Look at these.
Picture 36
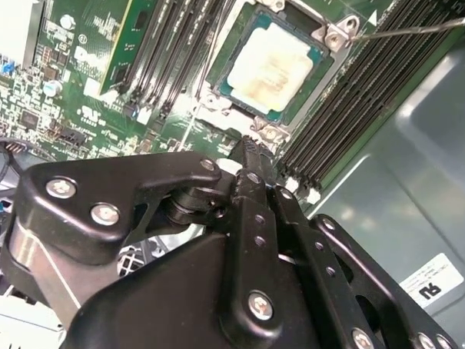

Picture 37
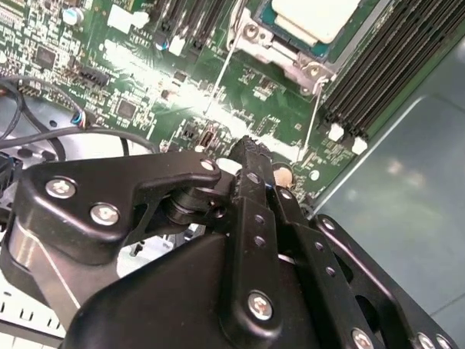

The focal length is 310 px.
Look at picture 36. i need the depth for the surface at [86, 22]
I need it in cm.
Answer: About 18.1 cm.
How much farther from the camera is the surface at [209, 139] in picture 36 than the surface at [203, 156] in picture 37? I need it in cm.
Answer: 10.1 cm.
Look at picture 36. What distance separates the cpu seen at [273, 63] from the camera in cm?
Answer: About 18.5 cm.
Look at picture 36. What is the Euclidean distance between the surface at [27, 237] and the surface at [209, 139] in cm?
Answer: About 16.4 cm.
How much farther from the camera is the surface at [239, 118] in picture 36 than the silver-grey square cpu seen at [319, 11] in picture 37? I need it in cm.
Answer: 3.7 cm.
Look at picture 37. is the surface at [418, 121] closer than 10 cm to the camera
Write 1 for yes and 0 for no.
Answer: 0
